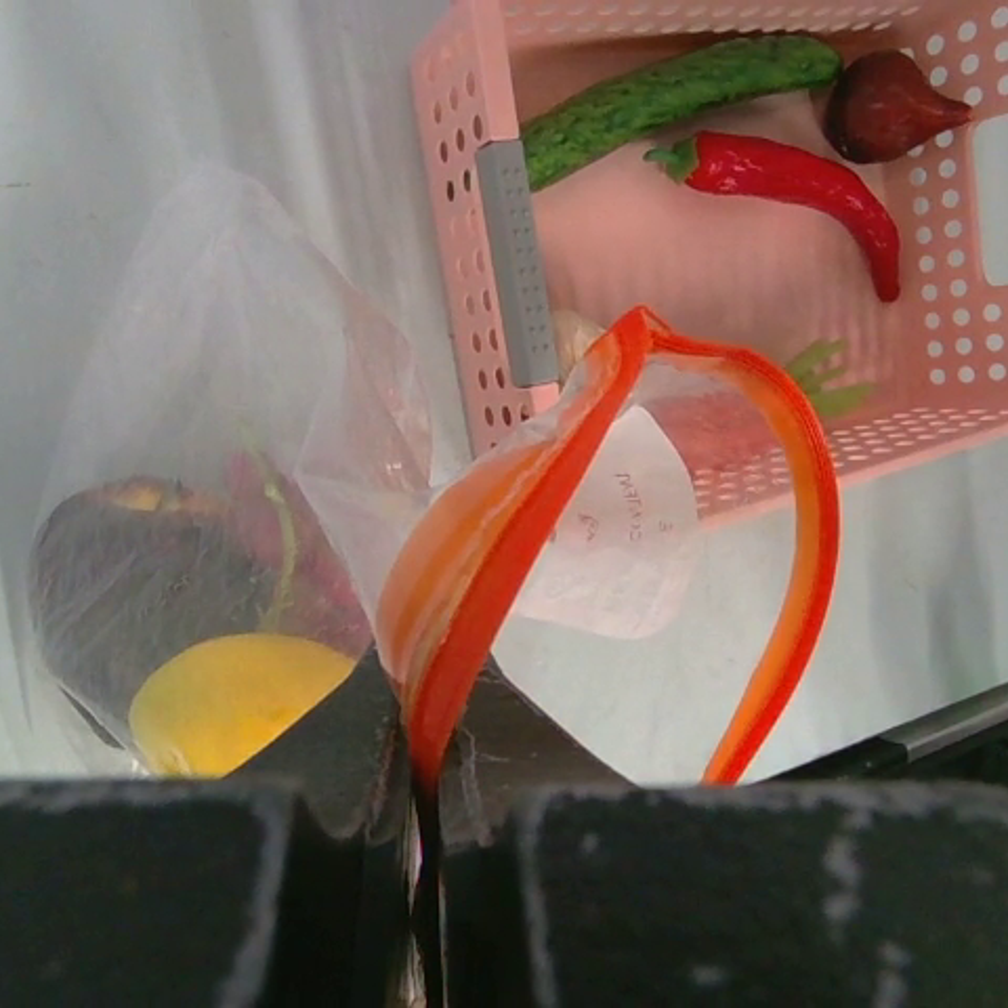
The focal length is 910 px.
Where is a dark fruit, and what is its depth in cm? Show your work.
Pixel: (887, 106)
Endpoints: (863, 58), (914, 152)
Size in the image = √((914 - 863)² + (152 - 58)²) = 107 px
Real size ≈ 5.1 cm
Distance = focal length · real size / size in the image = 910 · 5.1 / 107 = 43.4 cm
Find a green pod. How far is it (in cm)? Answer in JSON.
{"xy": [677, 89], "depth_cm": 38.3}
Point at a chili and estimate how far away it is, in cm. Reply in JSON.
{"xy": [803, 185], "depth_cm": 42.2}
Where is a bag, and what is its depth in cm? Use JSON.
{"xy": [215, 358], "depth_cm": 33.8}
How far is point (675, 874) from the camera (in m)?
0.032
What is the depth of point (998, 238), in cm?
49.8
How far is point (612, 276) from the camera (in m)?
0.410
